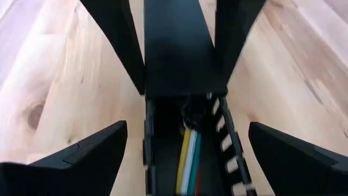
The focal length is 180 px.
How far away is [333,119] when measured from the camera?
0.153 m

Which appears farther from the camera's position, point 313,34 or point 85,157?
point 313,34

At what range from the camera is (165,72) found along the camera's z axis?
12.0 centimetres

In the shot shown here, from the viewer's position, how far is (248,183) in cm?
8.7

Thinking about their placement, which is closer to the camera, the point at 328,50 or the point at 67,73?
the point at 67,73

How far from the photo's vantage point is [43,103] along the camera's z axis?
0.516 feet

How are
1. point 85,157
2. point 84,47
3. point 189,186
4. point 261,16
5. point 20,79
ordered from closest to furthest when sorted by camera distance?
point 85,157 < point 189,186 < point 20,79 < point 84,47 < point 261,16

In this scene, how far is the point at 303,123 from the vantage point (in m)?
0.151

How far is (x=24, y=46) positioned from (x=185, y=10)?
0.599ft

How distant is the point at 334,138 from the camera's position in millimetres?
144

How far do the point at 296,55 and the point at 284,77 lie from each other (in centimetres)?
4.0

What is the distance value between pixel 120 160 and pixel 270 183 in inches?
3.08

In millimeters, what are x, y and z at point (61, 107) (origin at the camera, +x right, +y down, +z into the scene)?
(-100, 8, 156)

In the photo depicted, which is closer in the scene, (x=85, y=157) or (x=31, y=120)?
(x=85, y=157)

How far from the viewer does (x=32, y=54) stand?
19.0cm

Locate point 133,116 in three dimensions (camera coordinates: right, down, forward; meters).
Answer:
(-0.035, 0.015, 0.152)

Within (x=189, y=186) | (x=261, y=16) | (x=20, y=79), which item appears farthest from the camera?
(x=261, y=16)

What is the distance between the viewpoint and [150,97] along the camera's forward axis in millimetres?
111

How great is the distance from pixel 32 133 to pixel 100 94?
2.38 inches

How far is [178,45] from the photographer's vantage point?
133 mm

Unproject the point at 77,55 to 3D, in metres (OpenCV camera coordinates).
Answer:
(-0.104, -0.046, 0.190)

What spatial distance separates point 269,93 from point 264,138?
93 mm

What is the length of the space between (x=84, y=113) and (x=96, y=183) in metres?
0.096
